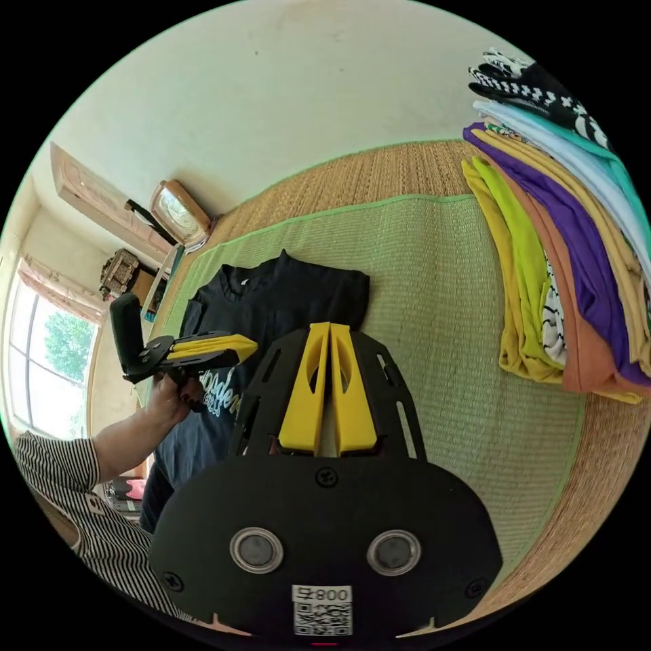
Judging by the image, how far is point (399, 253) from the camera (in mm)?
254

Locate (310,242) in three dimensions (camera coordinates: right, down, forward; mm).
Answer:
(-24, -188, 366)

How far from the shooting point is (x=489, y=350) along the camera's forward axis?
0.526 ft

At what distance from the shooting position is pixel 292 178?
53.3 cm

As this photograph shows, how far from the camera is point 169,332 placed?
0.676 metres

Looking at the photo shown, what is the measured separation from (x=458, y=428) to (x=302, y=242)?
0.415 metres

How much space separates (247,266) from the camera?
0.460 meters

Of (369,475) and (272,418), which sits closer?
(369,475)

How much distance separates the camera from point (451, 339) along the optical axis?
0.188 metres

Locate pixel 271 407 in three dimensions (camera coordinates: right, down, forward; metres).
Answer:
(-0.020, 0.029, 0.069)

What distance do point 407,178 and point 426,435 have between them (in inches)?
18.28

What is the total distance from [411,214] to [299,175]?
48.6cm

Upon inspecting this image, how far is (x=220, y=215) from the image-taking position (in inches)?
31.79

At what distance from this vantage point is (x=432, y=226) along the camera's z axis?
0.239 m

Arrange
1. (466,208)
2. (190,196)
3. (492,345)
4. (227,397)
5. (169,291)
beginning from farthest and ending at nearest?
(169,291)
(190,196)
(227,397)
(466,208)
(492,345)

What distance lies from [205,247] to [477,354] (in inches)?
41.97

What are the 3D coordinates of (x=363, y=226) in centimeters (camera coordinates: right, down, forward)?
(7.6, -19.4, 31.0)

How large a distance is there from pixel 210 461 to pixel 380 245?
0.533 m

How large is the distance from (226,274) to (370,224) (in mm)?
404

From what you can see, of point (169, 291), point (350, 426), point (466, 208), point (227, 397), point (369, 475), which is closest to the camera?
point (369, 475)

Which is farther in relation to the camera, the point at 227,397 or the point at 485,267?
the point at 227,397

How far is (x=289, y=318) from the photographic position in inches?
12.84

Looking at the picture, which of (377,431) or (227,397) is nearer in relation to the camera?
(377,431)
